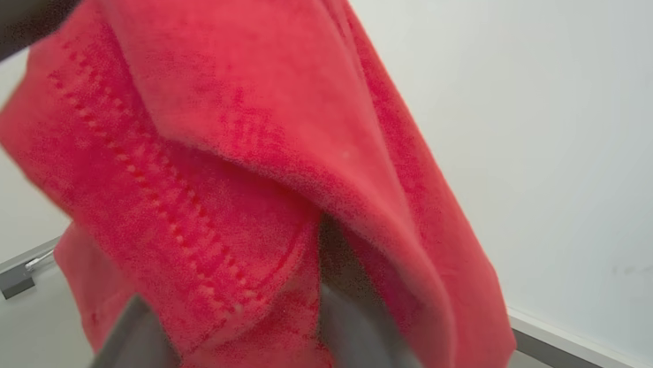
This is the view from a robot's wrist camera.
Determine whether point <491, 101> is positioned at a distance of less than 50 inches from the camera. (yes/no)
Yes
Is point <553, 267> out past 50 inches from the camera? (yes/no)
No
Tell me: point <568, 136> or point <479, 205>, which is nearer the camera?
Point <568, 136>
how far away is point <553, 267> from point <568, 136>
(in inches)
Approximately 7.1 inches
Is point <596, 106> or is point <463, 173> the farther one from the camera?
Point <463, 173>
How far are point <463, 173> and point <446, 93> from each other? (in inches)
Approximately 4.5 inches
